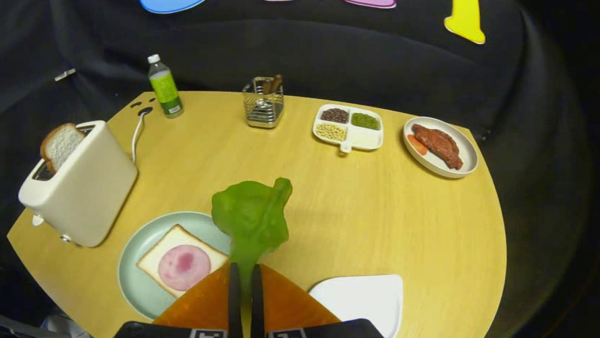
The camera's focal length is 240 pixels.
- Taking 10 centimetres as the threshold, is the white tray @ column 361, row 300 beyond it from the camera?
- Yes.
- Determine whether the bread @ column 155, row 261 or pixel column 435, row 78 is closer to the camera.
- The bread @ column 155, row 261.
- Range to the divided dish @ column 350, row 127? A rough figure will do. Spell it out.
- Fifty-one centimetres.
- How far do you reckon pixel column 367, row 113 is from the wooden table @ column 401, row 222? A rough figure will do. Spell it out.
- Thirty-three centimetres.
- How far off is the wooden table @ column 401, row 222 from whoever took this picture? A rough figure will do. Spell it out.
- Thirty-six centimetres.
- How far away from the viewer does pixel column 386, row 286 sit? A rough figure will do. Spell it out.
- Twenty-seven centimetres.
